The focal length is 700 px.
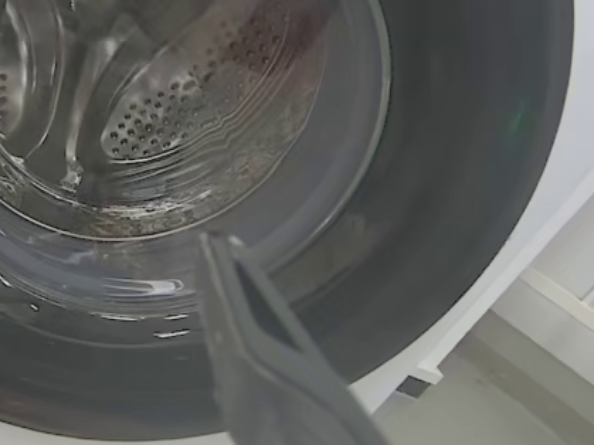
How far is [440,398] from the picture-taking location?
5.185 ft

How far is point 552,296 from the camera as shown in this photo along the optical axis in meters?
1.977

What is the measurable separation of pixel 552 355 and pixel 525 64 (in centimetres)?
171.3

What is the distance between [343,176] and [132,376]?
20.7cm

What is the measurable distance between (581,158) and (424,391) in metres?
1.078

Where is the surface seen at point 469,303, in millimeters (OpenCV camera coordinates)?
(125, 62, 597)

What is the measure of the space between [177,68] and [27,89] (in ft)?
0.342

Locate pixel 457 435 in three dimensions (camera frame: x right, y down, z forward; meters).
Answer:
(0.292, 0.410, 1.495)

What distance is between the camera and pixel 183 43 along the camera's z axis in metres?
0.464

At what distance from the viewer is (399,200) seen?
1.635 feet

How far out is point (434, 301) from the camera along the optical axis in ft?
1.731

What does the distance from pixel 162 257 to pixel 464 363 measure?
1.404 m

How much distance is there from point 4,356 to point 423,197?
0.996ft

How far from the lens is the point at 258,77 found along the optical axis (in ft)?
1.608

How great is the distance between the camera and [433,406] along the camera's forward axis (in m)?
1.540

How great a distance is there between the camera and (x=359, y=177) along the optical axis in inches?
19.75

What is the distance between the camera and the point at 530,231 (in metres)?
0.575

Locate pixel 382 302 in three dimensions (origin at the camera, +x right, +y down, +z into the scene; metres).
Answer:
(0.054, 0.055, 0.523)
